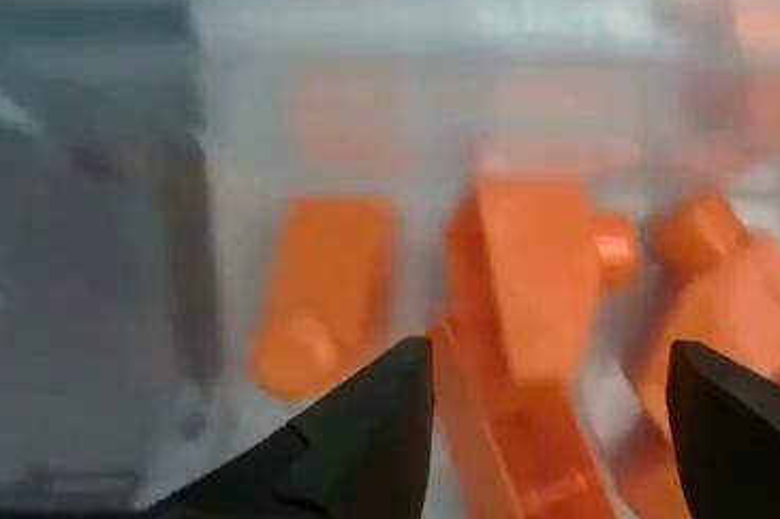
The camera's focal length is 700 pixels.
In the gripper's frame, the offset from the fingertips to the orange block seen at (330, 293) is 5.9cm left, 3.0cm down and 9.5cm forward.
